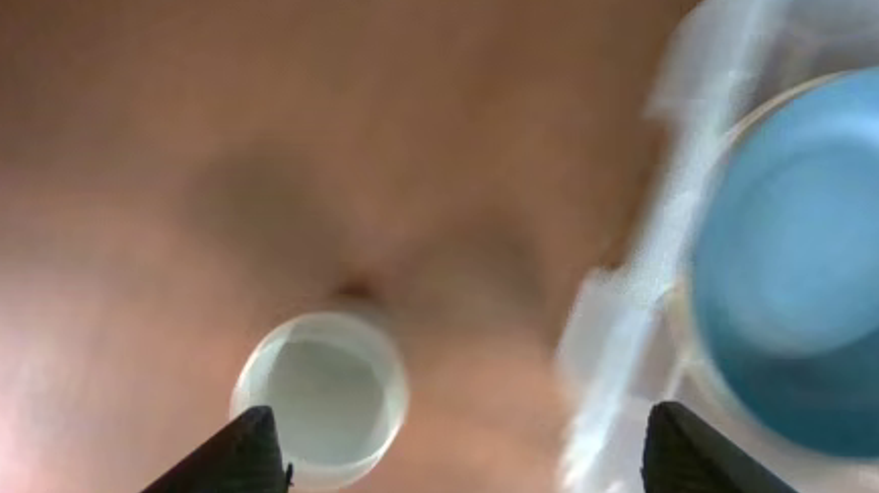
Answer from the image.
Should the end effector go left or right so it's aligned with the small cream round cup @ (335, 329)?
left
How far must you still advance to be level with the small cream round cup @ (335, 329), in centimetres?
21.9 cm
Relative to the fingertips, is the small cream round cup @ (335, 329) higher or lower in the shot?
higher
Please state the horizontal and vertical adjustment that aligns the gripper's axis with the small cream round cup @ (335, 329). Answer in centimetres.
7.2 cm to the left; 14.4 cm down
